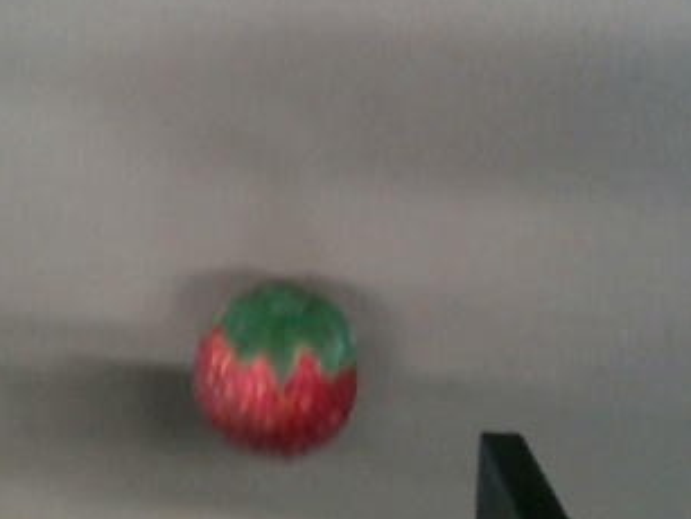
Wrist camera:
Prompt: Hey, how wide's the red strawberry near 276,357?
Options: 6.2 cm | 3.0 cm
Response: 3.0 cm

Prompt: For this image, determine the depth of the red strawberry near 276,357.
Options: 7.8 cm | 3.7 cm | 16.1 cm
Response: 16.1 cm

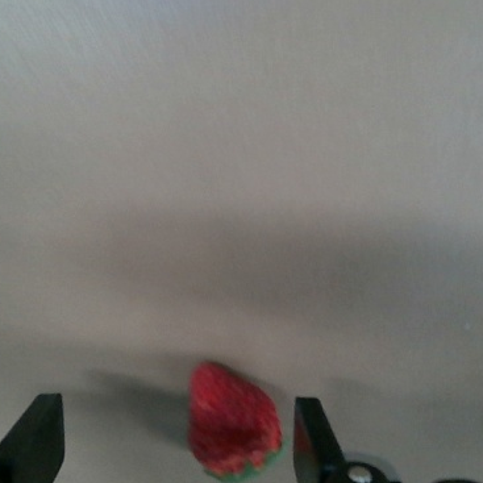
Prompt: For this image, determine the depth of the red strawberry near 233,420.
Options: 10.9 cm | 4.8 cm | 16.4 cm | 7.2 cm
Response: 16.4 cm

